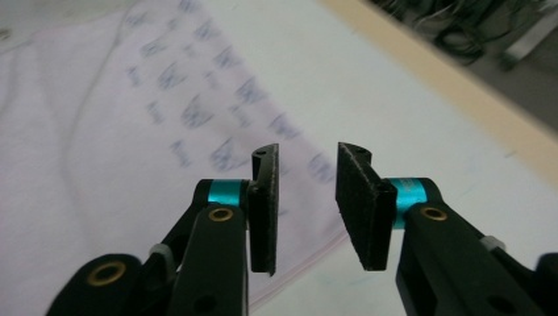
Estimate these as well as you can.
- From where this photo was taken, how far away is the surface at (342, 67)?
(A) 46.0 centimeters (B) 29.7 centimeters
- B
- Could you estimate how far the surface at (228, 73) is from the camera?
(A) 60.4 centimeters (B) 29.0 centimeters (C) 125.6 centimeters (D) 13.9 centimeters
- B
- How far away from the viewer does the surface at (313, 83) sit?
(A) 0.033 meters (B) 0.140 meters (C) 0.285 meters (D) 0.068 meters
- C
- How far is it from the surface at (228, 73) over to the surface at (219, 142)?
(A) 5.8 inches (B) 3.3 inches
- B
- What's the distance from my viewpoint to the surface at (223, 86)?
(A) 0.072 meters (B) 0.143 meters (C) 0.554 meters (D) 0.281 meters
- D
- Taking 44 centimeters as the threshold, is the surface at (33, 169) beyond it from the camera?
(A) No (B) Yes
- A
